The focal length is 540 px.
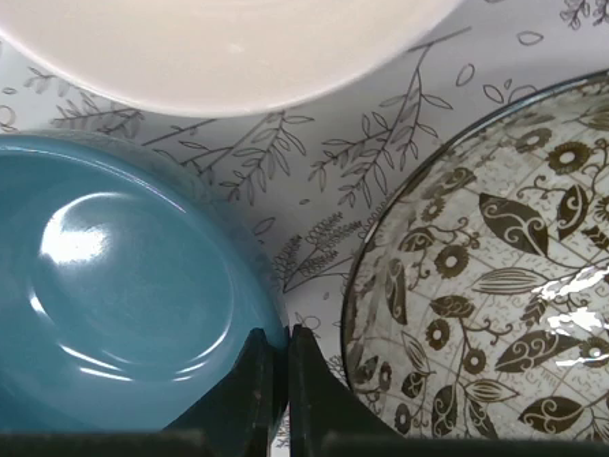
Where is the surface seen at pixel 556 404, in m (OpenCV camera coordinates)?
(0.075, 0.052, 0.157)

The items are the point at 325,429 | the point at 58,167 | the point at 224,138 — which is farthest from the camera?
the point at 224,138

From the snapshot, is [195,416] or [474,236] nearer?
[195,416]

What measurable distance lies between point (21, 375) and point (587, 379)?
17.8 centimetres

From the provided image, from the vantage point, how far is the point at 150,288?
0.168 meters

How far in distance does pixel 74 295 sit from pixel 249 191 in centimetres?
6.6

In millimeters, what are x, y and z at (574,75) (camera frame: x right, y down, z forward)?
(72, -41, 148)

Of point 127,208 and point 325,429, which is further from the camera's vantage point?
point 127,208

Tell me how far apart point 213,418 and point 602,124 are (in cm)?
11.4

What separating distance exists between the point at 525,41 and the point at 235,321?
11.4 centimetres

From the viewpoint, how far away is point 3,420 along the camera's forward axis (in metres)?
0.161

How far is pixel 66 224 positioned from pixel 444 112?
0.383 feet

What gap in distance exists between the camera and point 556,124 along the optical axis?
0.436 feet

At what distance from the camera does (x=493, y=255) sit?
16.0 centimetres

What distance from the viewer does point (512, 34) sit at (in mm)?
146

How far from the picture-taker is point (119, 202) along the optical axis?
158mm

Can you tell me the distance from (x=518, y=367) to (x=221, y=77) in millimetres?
123

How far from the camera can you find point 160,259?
164 millimetres

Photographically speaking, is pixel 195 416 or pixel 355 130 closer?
pixel 195 416

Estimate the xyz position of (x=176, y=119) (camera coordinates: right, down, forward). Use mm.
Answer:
(-39, -33, 165)

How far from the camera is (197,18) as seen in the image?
0.397 ft

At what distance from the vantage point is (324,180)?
16.8cm

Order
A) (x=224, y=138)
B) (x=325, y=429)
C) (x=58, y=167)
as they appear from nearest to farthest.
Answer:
1. (x=325, y=429)
2. (x=58, y=167)
3. (x=224, y=138)
